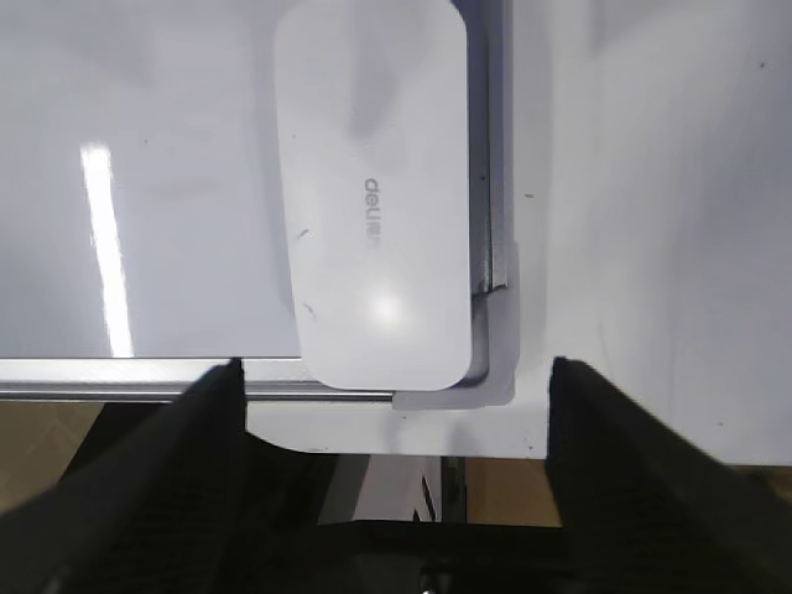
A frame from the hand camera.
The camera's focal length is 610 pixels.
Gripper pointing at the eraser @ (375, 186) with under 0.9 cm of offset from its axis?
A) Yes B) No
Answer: B
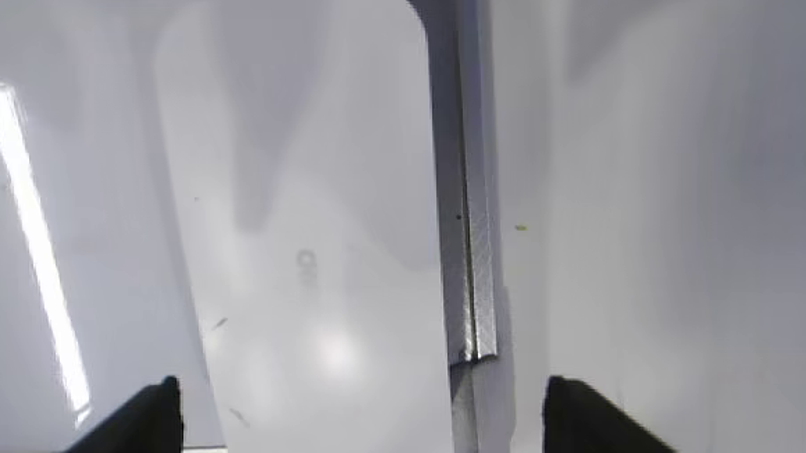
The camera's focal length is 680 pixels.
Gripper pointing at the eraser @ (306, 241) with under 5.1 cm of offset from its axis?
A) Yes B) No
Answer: A
